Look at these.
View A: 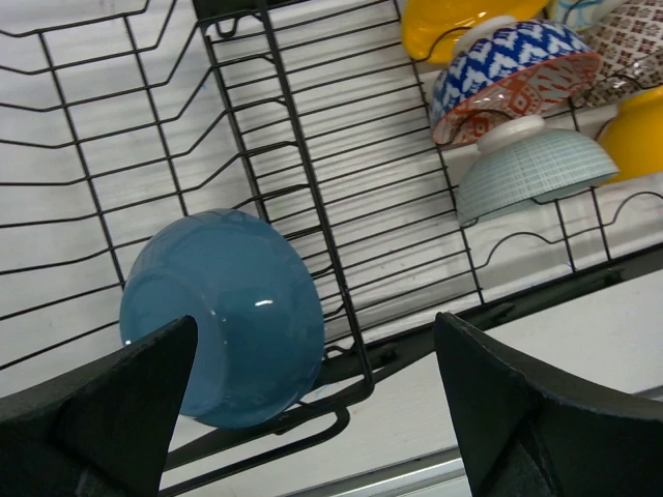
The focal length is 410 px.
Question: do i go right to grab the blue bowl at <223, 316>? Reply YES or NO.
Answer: NO

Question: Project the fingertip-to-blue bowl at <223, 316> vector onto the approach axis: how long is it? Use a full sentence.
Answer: The gripper's remaining advance to be level with the blue bowl at <223, 316> is 1.3 centimetres.

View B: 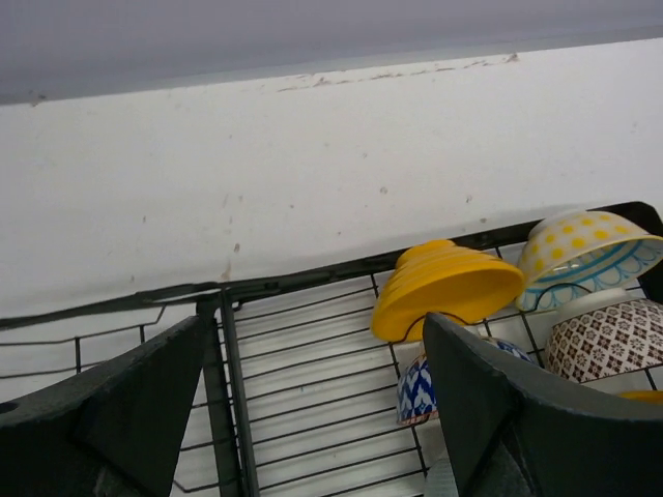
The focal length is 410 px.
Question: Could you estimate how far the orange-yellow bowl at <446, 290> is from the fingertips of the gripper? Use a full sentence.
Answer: The distance from the fingertips to the orange-yellow bowl at <446, 290> is 20.0 centimetres.

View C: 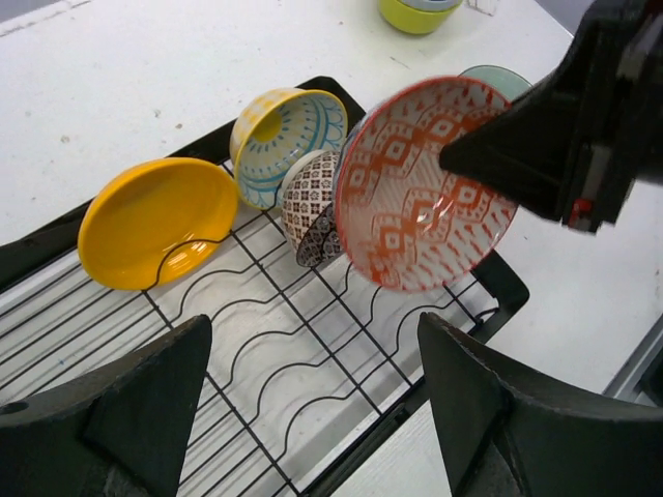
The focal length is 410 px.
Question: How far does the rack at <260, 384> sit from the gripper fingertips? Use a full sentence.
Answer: The rack at <260, 384> is located 23.1 centimetres from the end effector's fingertips.

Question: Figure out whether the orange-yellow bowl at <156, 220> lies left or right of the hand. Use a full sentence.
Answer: For alignment with the orange-yellow bowl at <156, 220>, the direction of travel is left.

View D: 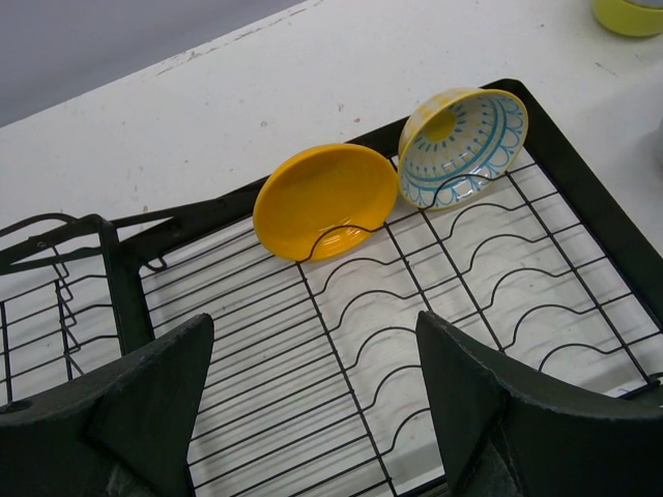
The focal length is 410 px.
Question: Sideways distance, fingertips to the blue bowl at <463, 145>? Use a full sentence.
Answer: In the left-right direction, the blue bowl at <463, 145> is displaced from the claw by 13.1 centimetres to the right.

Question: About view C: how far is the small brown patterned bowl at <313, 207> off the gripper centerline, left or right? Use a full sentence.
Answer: With respect to the gripper tips, the lateral displacement of the small brown patterned bowl at <313, 207> is 0.9 centimetres to the left.

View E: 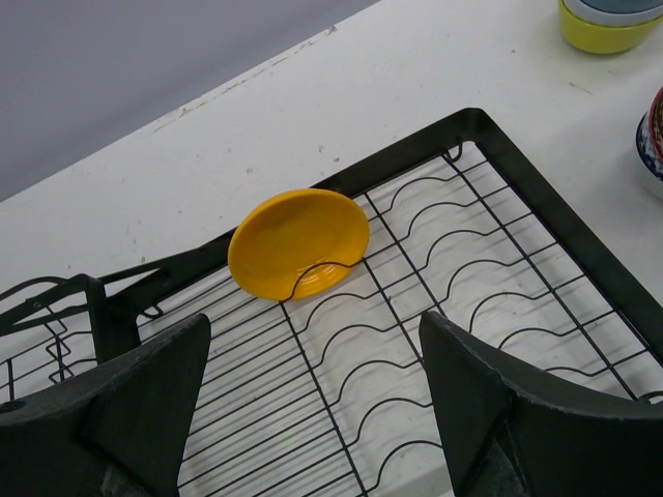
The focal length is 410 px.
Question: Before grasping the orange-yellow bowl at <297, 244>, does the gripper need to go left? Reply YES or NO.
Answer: YES

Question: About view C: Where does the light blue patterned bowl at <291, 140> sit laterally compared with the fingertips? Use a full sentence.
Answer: Taken left-right from the claw, the light blue patterned bowl at <291, 140> is located 3.6 centimetres to the left.

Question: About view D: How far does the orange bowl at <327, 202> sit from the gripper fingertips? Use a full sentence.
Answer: The orange bowl at <327, 202> lies roughly 21.8 centimetres from the fingertips.

